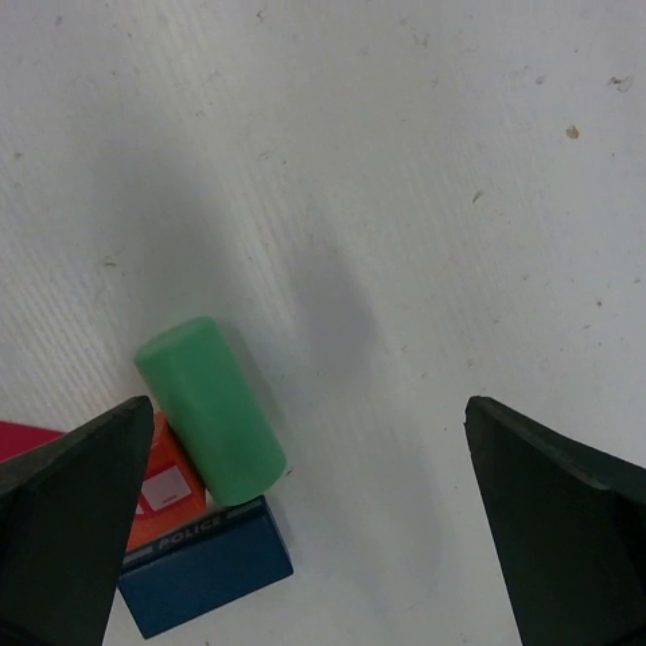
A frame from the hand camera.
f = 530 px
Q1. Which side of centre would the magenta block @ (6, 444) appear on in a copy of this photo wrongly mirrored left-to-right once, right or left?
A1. right

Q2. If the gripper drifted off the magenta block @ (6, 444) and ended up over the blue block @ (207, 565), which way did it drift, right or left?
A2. right

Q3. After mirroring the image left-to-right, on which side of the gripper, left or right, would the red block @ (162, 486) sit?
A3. right

